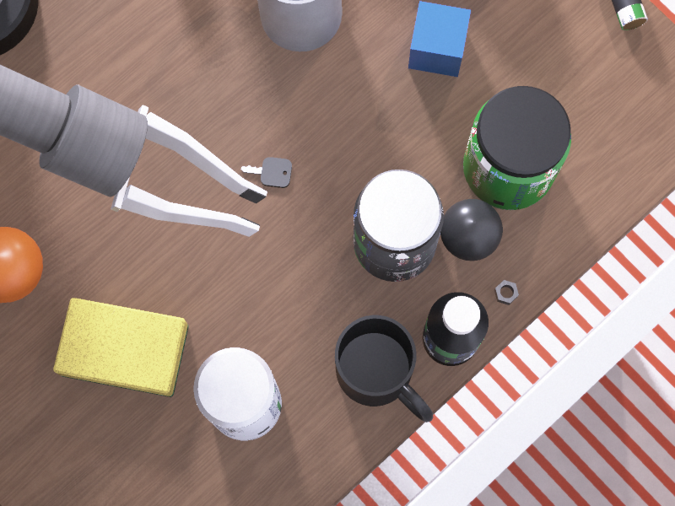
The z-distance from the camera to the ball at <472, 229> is 44.3 inches.
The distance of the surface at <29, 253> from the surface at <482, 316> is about 15.9 inches.
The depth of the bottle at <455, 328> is 41.0 inches.
